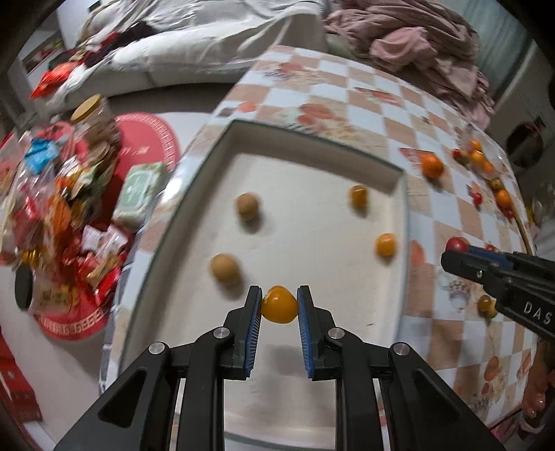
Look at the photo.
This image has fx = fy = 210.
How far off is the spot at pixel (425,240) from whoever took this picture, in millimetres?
218 millimetres

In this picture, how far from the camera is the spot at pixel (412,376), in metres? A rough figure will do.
0.05 metres

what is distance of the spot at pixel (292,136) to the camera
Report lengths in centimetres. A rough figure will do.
22 centimetres

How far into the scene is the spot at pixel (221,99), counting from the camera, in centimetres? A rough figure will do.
106 centimetres

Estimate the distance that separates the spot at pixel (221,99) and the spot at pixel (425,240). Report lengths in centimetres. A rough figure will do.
130 centimetres

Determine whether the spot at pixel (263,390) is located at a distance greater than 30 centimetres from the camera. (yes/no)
No

